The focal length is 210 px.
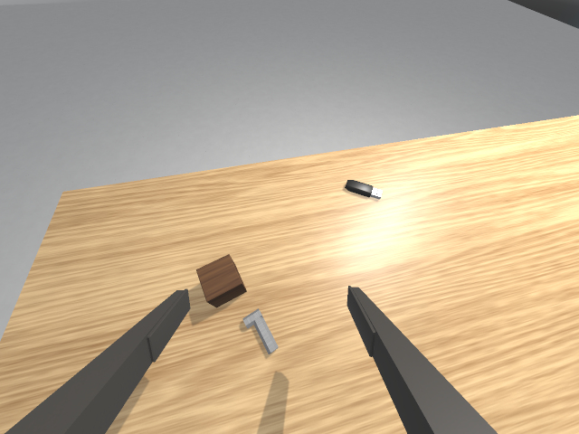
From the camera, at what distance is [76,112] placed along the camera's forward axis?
156.9 cm

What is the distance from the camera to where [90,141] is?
140.4 cm

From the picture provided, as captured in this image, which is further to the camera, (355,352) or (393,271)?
(393,271)

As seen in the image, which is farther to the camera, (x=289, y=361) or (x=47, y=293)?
(x=47, y=293)

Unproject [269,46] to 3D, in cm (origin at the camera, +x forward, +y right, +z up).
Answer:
(224.9, -21.7, 182.0)

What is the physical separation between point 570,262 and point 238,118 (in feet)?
5.56

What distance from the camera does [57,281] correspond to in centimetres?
19.8

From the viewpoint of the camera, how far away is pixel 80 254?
0.21m

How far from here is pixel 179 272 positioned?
0.20 metres

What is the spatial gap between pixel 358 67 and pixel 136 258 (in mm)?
2498

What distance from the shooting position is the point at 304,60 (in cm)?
209.8

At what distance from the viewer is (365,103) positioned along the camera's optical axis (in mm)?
1710

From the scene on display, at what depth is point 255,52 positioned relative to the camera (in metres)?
2.16

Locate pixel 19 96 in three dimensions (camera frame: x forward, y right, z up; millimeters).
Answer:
(1665, -2134, 954)

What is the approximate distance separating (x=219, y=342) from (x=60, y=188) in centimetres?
162.5

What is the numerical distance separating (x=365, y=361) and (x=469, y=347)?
0.09 meters
